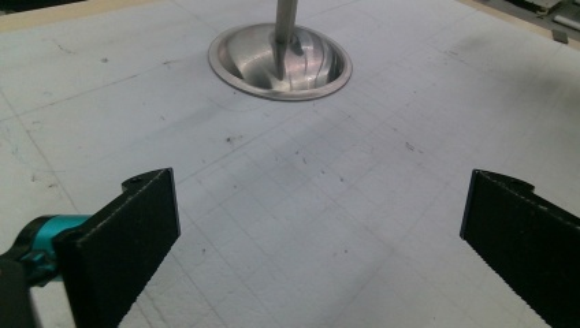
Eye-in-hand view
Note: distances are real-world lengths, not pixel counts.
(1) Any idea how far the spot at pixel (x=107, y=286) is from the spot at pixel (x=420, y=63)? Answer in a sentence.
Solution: Going straight from the spot at pixel (x=107, y=286) to the spot at pixel (x=420, y=63) covers 0.365 m.
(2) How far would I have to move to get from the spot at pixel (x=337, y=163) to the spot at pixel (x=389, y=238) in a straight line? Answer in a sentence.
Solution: As the crow flies, the spot at pixel (x=337, y=163) to the spot at pixel (x=389, y=238) is 0.066 m.
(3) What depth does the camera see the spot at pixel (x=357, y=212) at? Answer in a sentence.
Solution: Measured from the camera, the spot at pixel (x=357, y=212) is 0.199 m away.
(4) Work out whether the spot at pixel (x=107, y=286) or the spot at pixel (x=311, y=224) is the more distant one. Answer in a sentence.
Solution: Of the two, the spot at pixel (x=107, y=286) and the spot at pixel (x=311, y=224), the farther is the spot at pixel (x=311, y=224).
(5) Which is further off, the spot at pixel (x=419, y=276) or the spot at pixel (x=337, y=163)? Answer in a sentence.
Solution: Comparing the spot at pixel (x=419, y=276) with the spot at pixel (x=337, y=163), the object at greater depth is the spot at pixel (x=337, y=163).
